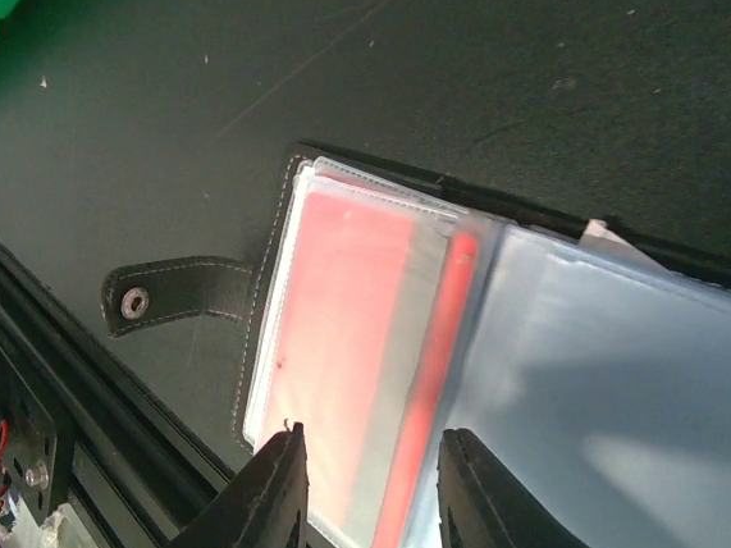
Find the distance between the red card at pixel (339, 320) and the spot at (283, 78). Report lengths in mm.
80
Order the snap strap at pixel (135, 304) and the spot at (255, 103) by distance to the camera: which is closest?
snap strap at pixel (135, 304)
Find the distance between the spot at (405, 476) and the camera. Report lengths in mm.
122
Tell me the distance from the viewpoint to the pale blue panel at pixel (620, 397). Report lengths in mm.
92
